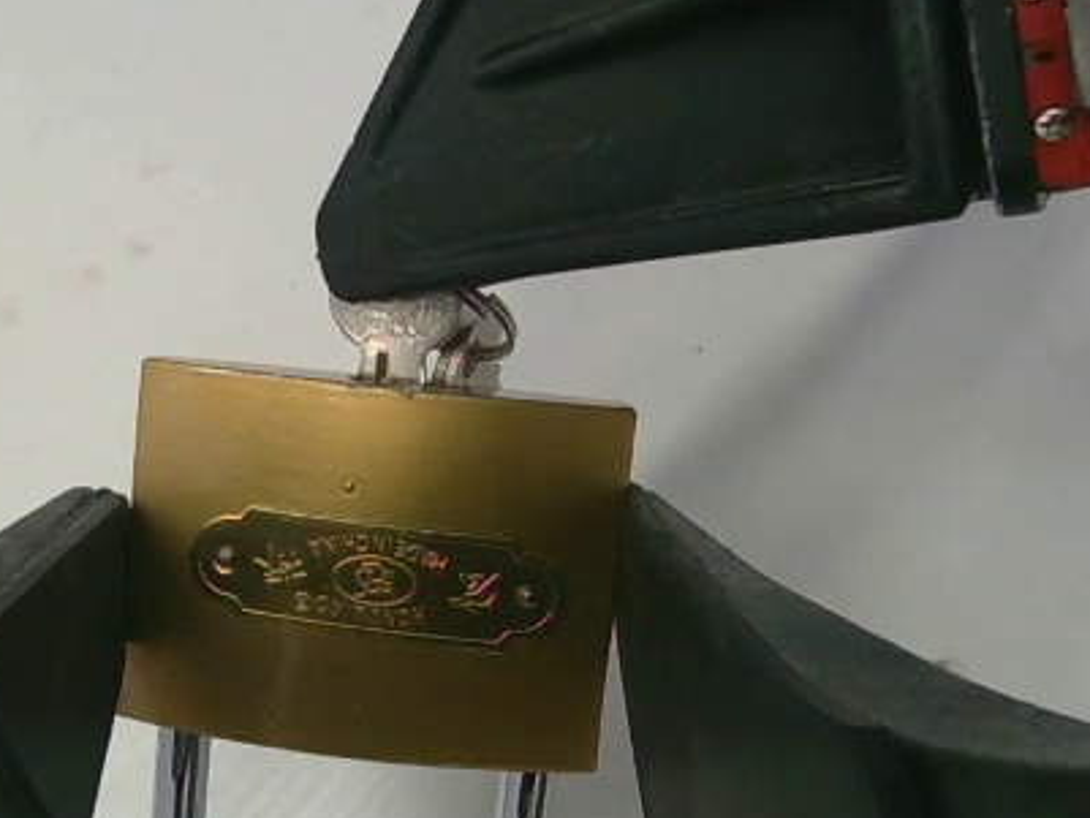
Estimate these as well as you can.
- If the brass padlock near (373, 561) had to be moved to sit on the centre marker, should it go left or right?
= right
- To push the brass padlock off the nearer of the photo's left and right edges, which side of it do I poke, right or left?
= right
